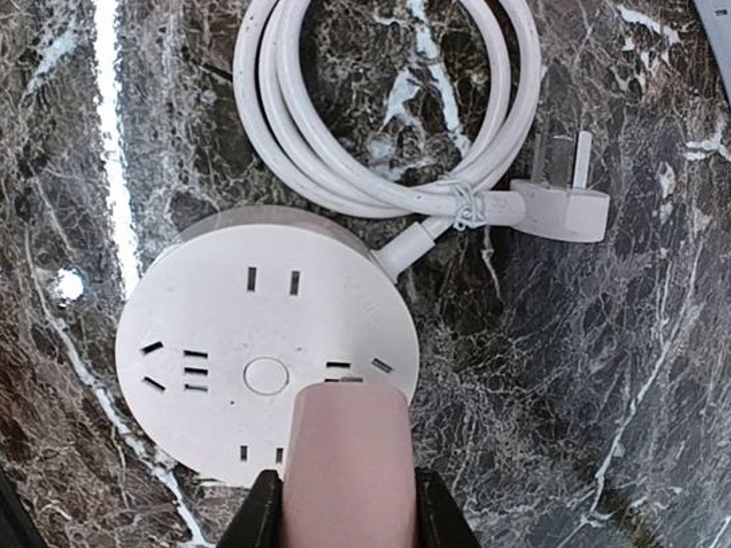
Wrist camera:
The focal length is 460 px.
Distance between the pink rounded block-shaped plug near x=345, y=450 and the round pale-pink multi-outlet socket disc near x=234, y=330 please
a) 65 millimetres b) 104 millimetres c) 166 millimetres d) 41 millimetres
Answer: a
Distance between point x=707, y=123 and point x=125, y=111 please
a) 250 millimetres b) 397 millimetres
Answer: a
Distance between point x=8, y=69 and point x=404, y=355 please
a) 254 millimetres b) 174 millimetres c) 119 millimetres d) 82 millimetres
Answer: b
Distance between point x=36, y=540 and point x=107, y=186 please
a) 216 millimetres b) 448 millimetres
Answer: a
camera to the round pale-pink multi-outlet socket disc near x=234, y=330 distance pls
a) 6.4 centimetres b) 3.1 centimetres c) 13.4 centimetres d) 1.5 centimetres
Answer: c
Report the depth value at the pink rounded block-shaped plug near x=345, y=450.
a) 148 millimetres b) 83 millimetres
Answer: b
